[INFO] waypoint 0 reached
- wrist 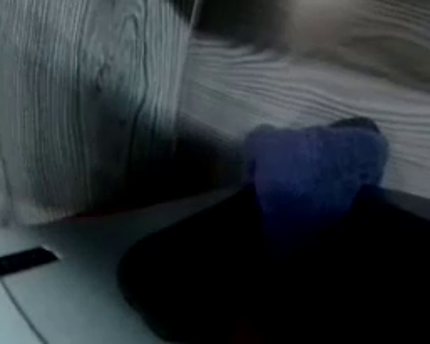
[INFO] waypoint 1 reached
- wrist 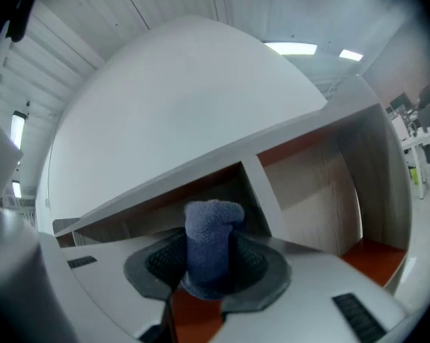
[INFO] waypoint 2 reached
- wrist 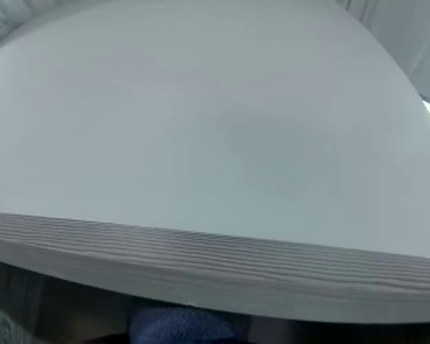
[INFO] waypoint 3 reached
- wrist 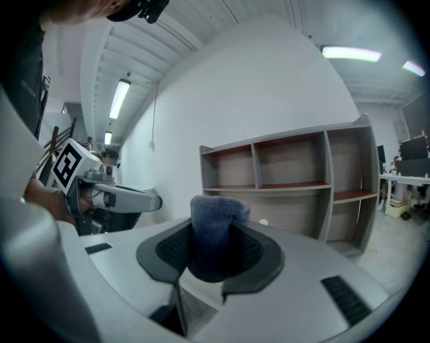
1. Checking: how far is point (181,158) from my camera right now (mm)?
940
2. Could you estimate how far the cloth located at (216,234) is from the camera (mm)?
83
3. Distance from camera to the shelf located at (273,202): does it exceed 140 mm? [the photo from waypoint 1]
no
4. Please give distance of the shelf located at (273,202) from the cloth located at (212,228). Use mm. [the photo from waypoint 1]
47
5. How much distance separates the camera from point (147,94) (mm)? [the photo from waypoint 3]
1687
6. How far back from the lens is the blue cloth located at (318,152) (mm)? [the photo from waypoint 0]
74
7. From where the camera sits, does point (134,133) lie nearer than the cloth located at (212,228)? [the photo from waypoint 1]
no
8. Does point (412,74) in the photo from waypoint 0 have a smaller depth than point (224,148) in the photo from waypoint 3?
yes
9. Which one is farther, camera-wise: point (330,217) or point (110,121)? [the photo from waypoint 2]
point (110,121)
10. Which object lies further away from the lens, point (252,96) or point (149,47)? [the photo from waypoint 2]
point (149,47)
